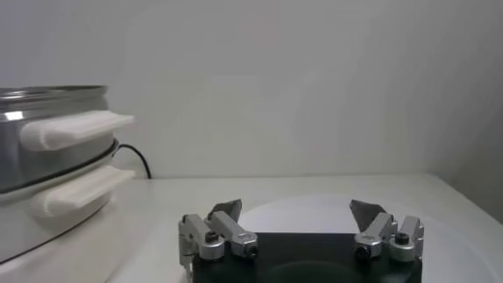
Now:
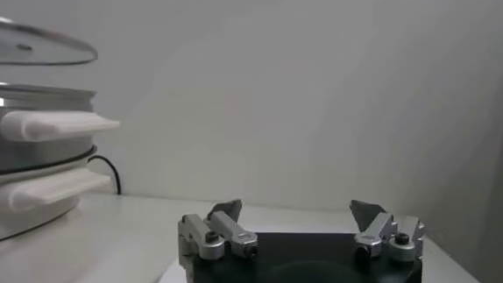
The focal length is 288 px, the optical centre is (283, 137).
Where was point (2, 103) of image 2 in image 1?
[19, 116]
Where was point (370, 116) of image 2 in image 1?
[390, 73]
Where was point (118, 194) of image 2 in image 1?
[148, 178]
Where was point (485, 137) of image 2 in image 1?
out of view
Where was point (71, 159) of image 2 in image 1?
[94, 159]
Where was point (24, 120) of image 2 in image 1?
[41, 130]
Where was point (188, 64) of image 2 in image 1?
[195, 41]
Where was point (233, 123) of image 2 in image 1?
[248, 97]
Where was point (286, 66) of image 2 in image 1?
[296, 30]
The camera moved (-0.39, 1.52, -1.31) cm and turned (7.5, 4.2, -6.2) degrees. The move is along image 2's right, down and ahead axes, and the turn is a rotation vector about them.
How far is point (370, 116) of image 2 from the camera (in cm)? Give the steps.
In image 1: (390, 73)
Lens distortion: small
With the camera's turn undone = (390, 73) rotated by (-7.5, -4.2, 6.2) degrees = (369, 123)
Parallax in y = 123 − 116 = 7 px, too small to triangulate
Depth ≈ 62.0 cm
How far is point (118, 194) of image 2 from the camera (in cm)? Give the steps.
In image 1: (148, 178)
Lens distortion: small
With the camera's turn undone = (148, 178) rotated by (-7.5, -4.2, 6.2) degrees = (111, 203)
Parallax in y = 203 − 194 = 9 px, too small to triangulate
Depth ≈ 62.6 cm
